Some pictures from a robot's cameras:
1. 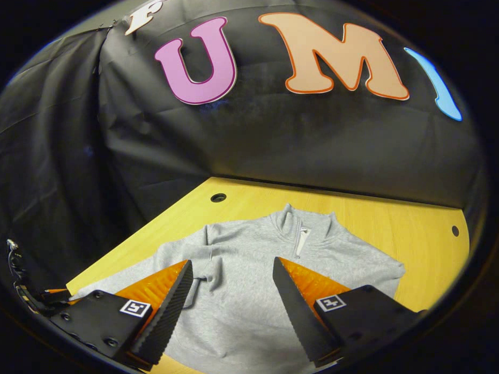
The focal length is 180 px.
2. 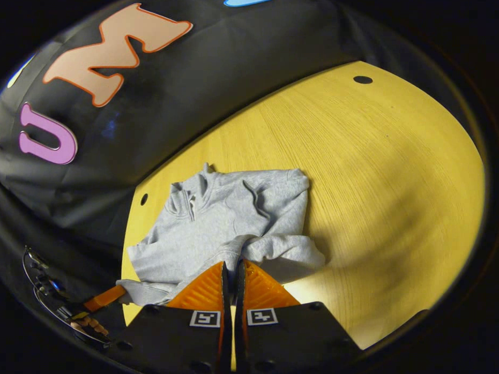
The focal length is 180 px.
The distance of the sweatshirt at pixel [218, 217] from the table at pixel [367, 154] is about 0.297 m.
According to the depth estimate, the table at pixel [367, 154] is 0.234 m from the camera.
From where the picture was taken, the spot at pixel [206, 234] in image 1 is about 0.387 m away.
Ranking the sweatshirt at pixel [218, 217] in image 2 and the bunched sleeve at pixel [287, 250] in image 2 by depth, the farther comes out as the sweatshirt.
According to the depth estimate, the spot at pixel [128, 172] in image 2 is 0.484 m from the camera.
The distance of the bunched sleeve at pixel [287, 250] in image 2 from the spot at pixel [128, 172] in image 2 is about 0.575 m.
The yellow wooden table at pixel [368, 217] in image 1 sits 0.379 m from the camera.
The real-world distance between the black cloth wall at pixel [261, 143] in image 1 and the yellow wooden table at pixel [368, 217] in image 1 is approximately 0.391 m.
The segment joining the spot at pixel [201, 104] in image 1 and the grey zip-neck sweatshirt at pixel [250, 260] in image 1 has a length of 0.490 m.
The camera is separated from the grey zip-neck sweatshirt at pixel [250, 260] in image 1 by 0.304 m.
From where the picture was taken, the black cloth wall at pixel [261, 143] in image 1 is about 0.488 m away.
